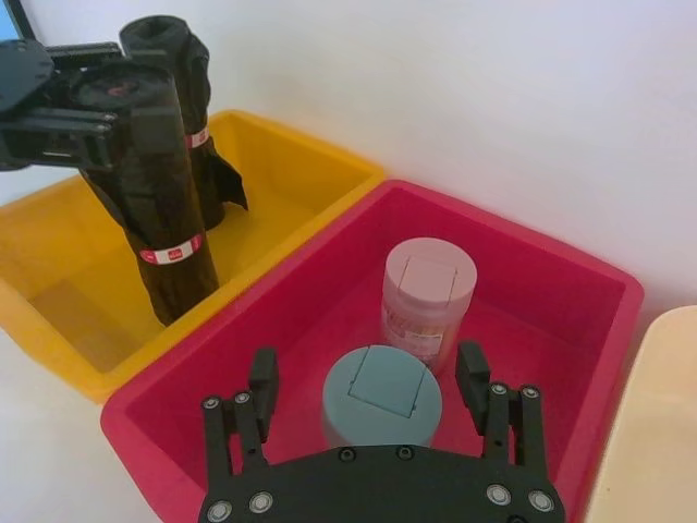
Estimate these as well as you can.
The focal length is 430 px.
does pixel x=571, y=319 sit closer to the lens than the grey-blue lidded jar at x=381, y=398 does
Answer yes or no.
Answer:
No
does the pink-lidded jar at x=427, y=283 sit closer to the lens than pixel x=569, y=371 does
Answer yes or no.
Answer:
Yes
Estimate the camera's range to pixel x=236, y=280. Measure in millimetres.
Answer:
Somewhere near 239 millimetres.
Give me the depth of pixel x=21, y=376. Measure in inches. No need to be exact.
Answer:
Somewhere near 11 inches.
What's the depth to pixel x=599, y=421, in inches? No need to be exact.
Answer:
Close to 7 inches.
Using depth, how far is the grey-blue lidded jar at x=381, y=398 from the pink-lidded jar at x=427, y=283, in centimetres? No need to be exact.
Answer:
It comes to 7 centimetres.
